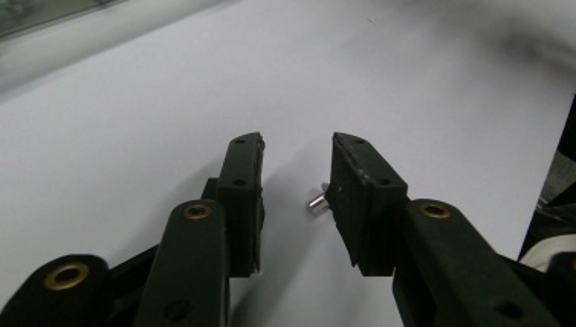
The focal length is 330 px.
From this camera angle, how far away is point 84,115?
0.111 m

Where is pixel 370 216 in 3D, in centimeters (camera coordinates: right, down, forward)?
(1.9, 1.2, 7.8)

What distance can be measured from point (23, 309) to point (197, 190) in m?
0.065

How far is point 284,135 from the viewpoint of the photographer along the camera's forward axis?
0.437ft

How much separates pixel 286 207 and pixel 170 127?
2.00 inches

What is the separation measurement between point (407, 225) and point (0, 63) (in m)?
0.141

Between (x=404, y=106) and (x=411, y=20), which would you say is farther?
(x=411, y=20)

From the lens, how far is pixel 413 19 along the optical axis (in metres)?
0.210

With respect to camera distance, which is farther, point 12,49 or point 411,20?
point 411,20

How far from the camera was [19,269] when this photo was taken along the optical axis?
8.4cm

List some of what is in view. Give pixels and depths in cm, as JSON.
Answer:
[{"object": "small metal screw", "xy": [317, 202], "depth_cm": 12.1}]

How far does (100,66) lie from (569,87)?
0.275 meters

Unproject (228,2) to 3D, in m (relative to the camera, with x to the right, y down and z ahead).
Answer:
(-0.030, -0.081, 0.166)

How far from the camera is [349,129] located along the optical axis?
14.5 cm

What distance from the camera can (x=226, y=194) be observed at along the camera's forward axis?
0.238ft

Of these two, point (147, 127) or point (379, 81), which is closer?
point (147, 127)

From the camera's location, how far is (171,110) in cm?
12.3

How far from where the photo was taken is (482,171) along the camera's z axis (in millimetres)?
156
